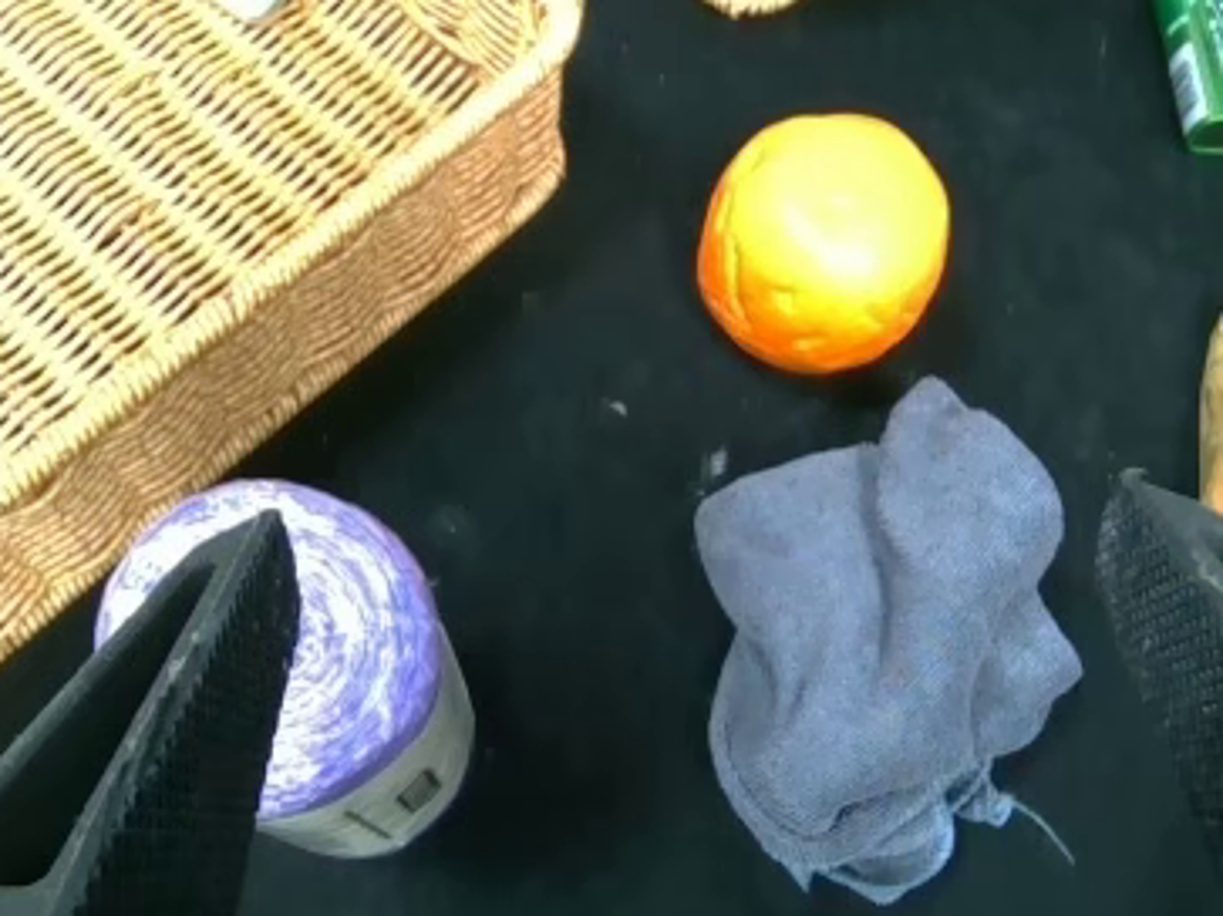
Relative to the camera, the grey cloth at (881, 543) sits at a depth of 10.9 inches.
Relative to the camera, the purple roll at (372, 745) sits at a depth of 7.6 inches.
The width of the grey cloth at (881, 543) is 3.4 inches.
